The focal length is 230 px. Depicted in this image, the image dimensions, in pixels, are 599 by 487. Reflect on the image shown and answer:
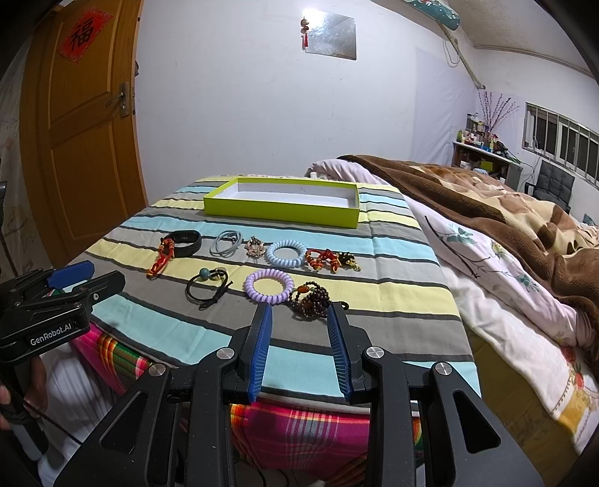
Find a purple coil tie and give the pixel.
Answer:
(268, 286)

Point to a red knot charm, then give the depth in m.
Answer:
(323, 258), 0.280 m

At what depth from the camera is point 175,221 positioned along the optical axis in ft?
1.251

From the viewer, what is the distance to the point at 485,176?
1135 millimetres

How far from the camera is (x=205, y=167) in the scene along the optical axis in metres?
1.307

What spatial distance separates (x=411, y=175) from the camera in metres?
0.706

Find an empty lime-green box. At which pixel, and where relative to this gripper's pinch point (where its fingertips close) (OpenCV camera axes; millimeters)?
(280, 208), offset (-29, -106, 236)

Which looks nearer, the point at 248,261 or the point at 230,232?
the point at 248,261

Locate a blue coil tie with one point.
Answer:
[286,254]

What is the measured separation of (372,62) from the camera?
3.949ft

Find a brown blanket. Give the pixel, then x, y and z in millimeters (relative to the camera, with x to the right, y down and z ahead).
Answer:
(487, 202), at (656, -169, 585)

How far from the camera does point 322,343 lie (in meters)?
0.180

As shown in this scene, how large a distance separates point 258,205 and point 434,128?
2.154 meters

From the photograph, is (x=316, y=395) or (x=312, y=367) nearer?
(x=316, y=395)

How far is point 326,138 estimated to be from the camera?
1451mm

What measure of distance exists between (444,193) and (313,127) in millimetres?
1056

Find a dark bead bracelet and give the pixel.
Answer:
(312,297)

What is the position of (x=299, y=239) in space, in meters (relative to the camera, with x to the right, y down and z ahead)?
(0.002, -0.018, 0.330)

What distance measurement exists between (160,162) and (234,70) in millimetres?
727

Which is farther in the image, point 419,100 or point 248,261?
point 419,100

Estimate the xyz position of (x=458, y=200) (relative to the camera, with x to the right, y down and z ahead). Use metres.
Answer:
(0.517, -0.165, 0.598)

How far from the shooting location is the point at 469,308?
1.179 ft

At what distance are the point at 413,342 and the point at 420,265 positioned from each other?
13.0cm
